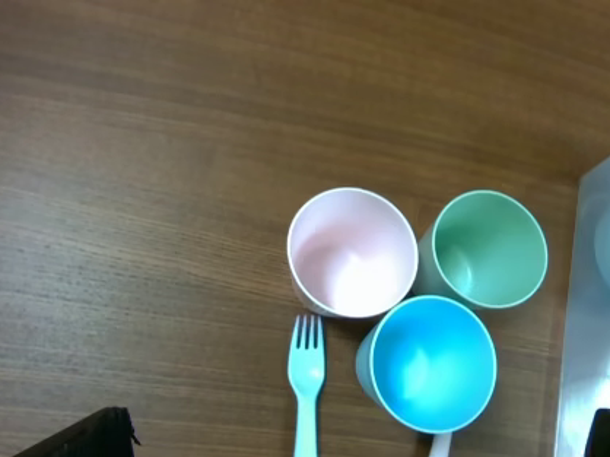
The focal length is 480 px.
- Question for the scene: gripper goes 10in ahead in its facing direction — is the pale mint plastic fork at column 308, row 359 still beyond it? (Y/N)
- N
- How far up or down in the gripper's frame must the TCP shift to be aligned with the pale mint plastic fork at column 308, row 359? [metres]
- down 0.131m
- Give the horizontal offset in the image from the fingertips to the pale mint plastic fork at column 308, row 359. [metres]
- left 0.037m
